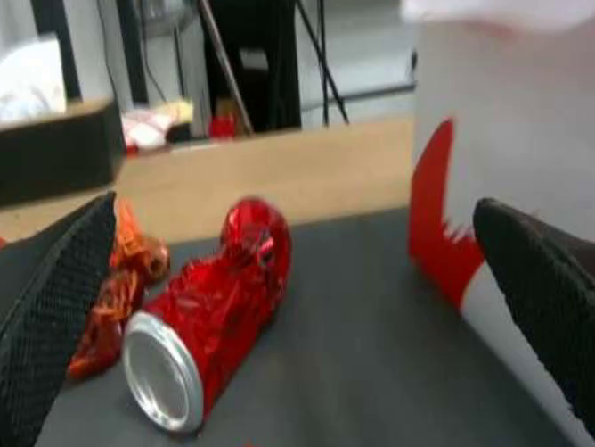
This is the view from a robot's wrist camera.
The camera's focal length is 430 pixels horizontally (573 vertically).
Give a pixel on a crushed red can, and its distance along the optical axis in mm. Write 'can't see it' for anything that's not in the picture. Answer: [211, 313], 253 millimeters
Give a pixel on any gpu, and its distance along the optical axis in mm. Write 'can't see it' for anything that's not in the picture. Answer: can't see it
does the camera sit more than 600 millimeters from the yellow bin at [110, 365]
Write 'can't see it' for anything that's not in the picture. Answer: can't see it
